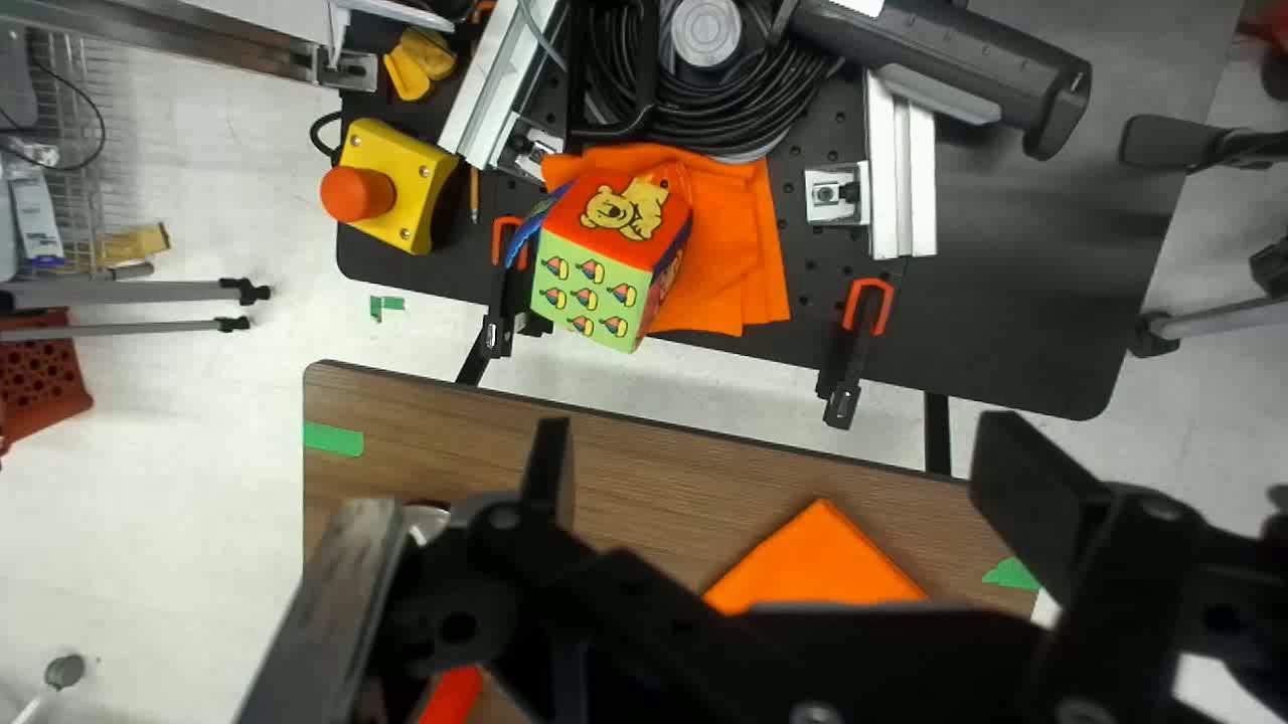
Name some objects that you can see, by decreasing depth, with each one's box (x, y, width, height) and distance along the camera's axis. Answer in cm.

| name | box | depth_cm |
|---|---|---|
| red plastic basket | [0, 310, 93, 145] | 152.3 |
| metal wire rack | [17, 29, 120, 251] | 144.5 |
| green tape | [303, 421, 61, 37] | 66.7 |
| black and orange clamp | [456, 216, 96, 169] | 58.5 |
| orange cloth | [704, 500, 223, 114] | 58.5 |
| orange cloth | [542, 144, 247, 192] | 53.9 |
| black and orange clamp | [816, 278, 79, 151] | 52.0 |
| coiled black cable | [587, 0, 249, 157] | 49.6 |
| colorful soft toy cube | [531, 169, 160, 184] | 44.7 |

